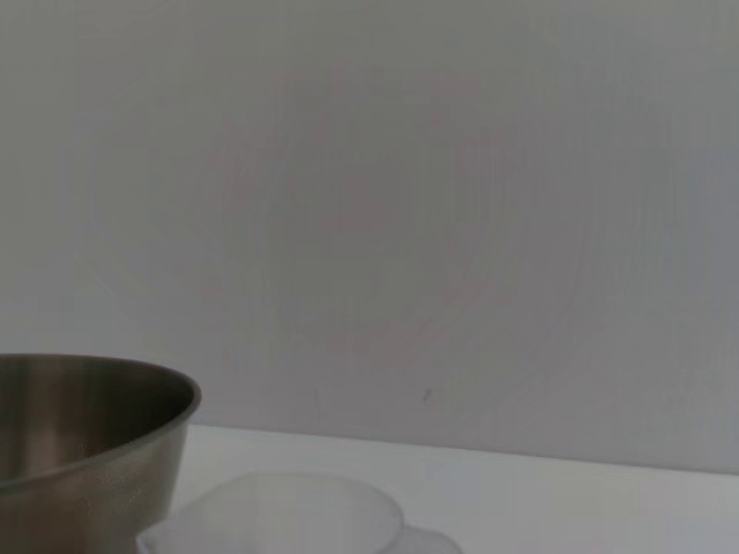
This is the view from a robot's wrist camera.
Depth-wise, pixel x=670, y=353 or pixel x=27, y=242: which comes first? Pixel x=670, y=353
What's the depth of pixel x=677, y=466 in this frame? Approx. 48.3 cm
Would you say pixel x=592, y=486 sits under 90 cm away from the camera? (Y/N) Y
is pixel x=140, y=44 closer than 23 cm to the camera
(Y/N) N
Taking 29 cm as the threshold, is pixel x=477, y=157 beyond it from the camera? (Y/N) Y
